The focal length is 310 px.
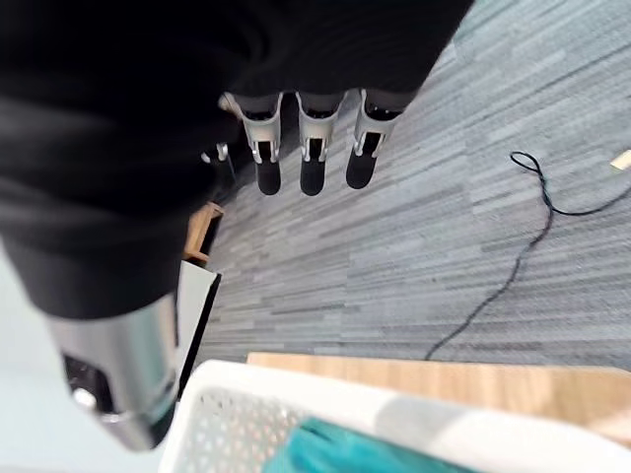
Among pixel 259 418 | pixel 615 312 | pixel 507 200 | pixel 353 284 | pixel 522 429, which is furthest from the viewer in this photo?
pixel 353 284

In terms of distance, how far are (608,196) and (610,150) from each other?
0.363 feet

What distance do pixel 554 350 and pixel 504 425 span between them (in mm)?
643

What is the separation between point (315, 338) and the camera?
115.7 cm

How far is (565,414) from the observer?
0.513 ft

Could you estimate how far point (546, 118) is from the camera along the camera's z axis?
777 mm

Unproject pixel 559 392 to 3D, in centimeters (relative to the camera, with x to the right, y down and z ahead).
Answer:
(13.2, 7.3, 16.2)

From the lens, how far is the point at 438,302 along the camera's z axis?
0.83m

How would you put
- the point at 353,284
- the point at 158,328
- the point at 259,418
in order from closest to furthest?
the point at 158,328
the point at 259,418
the point at 353,284

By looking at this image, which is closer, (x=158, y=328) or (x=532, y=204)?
(x=158, y=328)

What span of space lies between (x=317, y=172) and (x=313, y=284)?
1106 millimetres

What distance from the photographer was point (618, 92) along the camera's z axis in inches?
26.28

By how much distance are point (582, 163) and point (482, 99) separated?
0.38m

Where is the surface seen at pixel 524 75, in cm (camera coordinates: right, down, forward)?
(59.8, -49.7, 85.8)

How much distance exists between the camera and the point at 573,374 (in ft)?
0.53

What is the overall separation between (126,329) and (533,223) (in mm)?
869

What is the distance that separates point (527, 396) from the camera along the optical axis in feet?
0.56

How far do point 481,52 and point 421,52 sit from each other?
3.982ft

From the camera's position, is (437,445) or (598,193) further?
(598,193)

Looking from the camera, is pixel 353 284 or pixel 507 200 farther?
pixel 353 284

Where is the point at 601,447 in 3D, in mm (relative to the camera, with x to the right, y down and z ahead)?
(95, 63, 98)

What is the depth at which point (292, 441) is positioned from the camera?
0.566 ft

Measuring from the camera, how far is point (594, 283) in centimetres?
59.1
